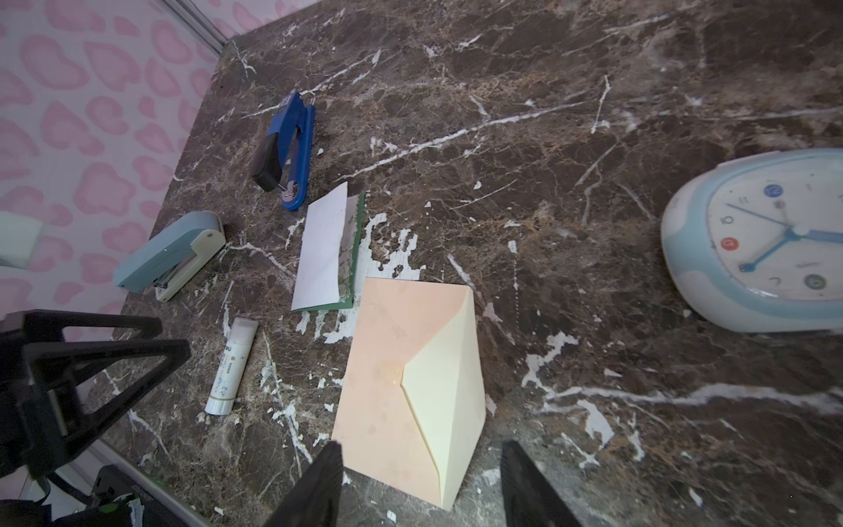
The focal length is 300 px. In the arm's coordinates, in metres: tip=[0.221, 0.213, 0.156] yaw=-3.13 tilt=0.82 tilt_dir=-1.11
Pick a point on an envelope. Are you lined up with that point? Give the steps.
Envelope: at (411, 412)
Spot straight below the gripper: (499, 379)
Gap right in the image: about -0.075 m
Gap up in the image: about -0.027 m
Image right, in the arm's axes = (cos(yaw), sin(yaw)) = (cos(-3.13), sin(-3.13)) = (-1.000, -0.012)
Image up, in the arm's axes = (-sin(yaw), cos(yaw)) = (0.012, -1.000)
Move = gap right * image right + gap up * image up = -0.075 * (-1.000, -0.012) + (-0.027) * (0.012, -1.000) = (0.075, 0.028) m
New position = tip + move = (0.221, 0.213) + (0.075, 0.028) = (0.296, 0.241) m
Length of the move = sqrt(0.075^2 + 0.028^2) = 0.080 m
Lined up (within 0.02 m)? 0.080 >= 0.02, so no
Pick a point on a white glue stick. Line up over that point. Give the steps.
White glue stick: at (244, 328)
Spot straight below the gripper: (499, 379)
Gap right in the image: about -0.280 m
Gap up in the image: about 0.042 m
Image right, in the arm's axes = (cos(yaw), sin(yaw)) = (cos(-3.13), sin(-3.13)) = (-1.000, -0.012)
Image up, in the arm's axes = (-sin(yaw), cos(yaw)) = (0.012, -1.000)
Move = gap right * image right + gap up * image up = -0.280 * (-1.000, -0.012) + 0.042 * (0.012, -1.000) = (0.281, -0.039) m
New position = tip + move = (0.221, 0.213) + (0.281, -0.039) = (0.502, 0.174) m
Length of the move = sqrt(0.281^2 + (-0.039)^2) = 0.284 m
Lined up already (within 0.02 m)? 0.284 >= 0.02, so no
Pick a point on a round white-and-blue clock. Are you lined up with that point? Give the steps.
Round white-and-blue clock: at (753, 218)
Spot straight below the gripper: (499, 379)
Gap right in the image: about 0.153 m
Gap up in the image: about 0.089 m
Image right, in the arm's axes = (cos(yaw), sin(yaw)) = (cos(-3.13), sin(-3.13)) = (-1.000, -0.012)
Image up, in the arm's axes = (-sin(yaw), cos(yaw)) = (0.012, -1.000)
Move = gap right * image right + gap up * image up = 0.153 * (-1.000, -0.012) + 0.089 * (0.012, -1.000) = (-0.152, -0.091) m
New position = tip + move = (0.221, 0.213) + (-0.152, -0.091) = (0.069, 0.122) m
Length of the move = sqrt((-0.152)^2 + (-0.091)^2) = 0.177 m
Lined up (within 0.02 m)? 0.177 >= 0.02, so no
